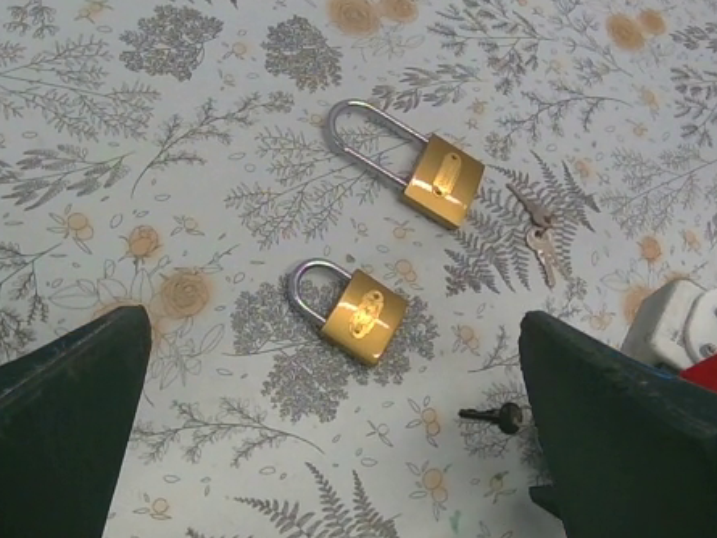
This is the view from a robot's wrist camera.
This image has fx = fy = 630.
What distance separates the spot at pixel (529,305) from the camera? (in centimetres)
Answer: I'd say 44.1cm.
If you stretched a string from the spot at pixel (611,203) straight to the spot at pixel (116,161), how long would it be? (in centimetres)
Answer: Just about 36.4cm.
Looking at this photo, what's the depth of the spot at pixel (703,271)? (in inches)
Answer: I'd say 19.9in.
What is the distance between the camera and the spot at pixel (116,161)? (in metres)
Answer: About 0.375m.
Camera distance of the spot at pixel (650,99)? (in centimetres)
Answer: Maybe 54.9cm.
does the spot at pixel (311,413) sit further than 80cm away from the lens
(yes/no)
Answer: no
